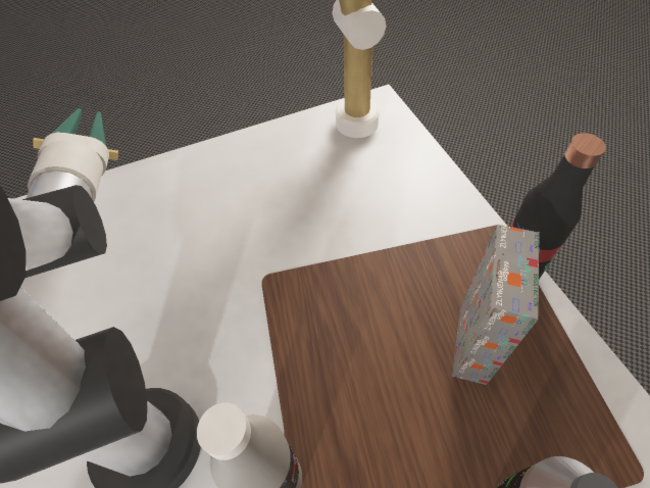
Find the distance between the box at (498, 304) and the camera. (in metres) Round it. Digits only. 0.4
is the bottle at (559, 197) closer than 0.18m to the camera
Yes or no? no
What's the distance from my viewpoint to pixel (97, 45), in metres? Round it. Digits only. 2.4
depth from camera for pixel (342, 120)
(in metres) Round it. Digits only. 0.7
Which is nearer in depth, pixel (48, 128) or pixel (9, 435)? pixel (9, 435)
